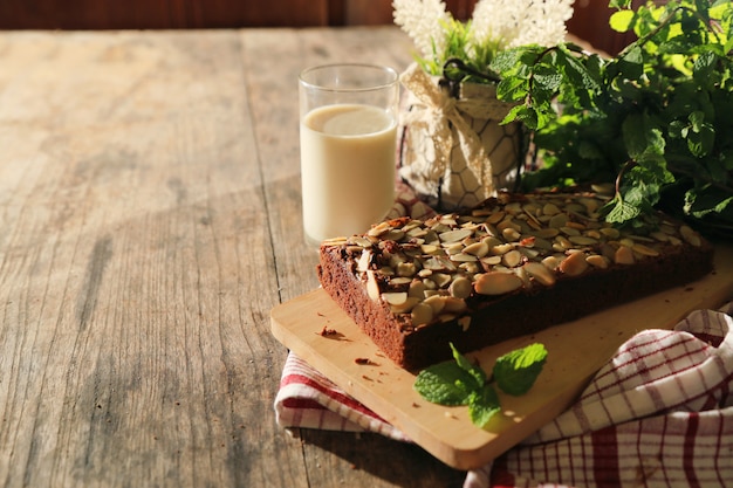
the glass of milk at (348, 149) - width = 2 inches
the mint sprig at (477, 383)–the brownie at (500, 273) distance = 3 inches
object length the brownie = 8 inches
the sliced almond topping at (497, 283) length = 1 inch
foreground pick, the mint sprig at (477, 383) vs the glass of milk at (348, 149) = the mint sprig
